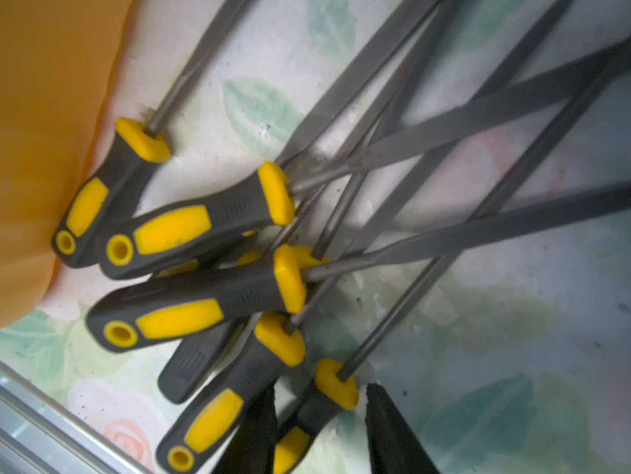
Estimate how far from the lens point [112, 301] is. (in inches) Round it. 3 in
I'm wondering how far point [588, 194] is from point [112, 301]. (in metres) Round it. 0.14 m
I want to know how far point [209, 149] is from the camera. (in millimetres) 95 mm
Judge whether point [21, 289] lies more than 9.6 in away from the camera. No
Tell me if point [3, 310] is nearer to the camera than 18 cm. Yes
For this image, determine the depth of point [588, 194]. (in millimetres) 74 mm
